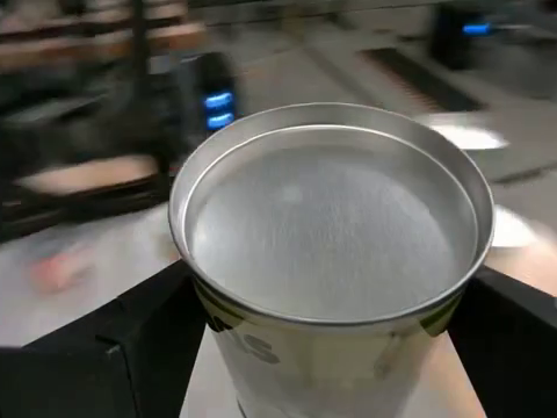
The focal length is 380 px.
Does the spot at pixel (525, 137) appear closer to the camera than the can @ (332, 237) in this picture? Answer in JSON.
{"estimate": false}
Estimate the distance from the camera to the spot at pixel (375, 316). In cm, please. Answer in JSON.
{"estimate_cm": 7.3}
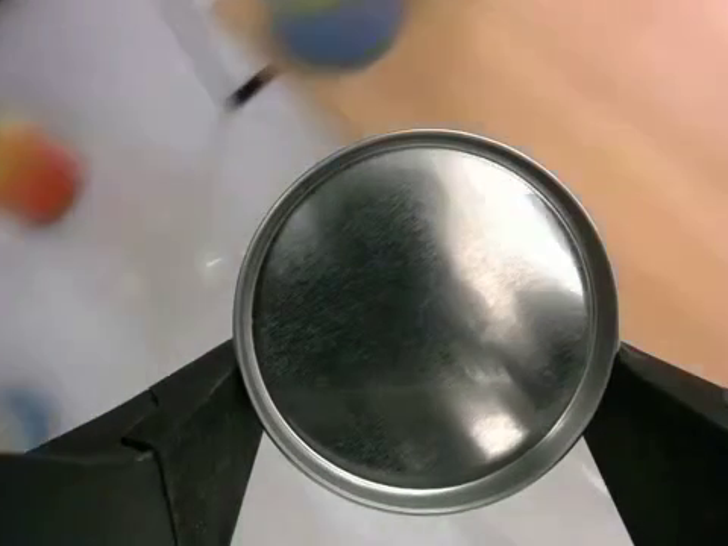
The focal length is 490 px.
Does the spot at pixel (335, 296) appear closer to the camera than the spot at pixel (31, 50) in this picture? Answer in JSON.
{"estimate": true}
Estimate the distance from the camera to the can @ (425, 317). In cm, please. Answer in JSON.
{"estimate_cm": 8.6}
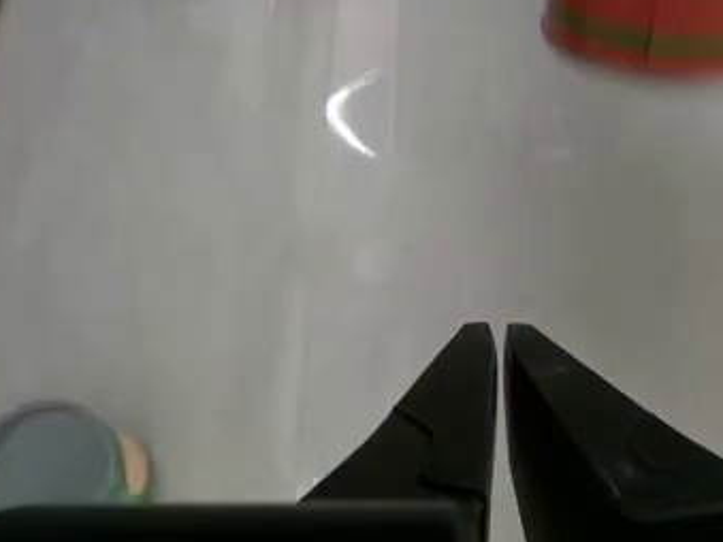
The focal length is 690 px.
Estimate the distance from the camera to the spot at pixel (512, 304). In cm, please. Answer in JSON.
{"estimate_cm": 39.4}
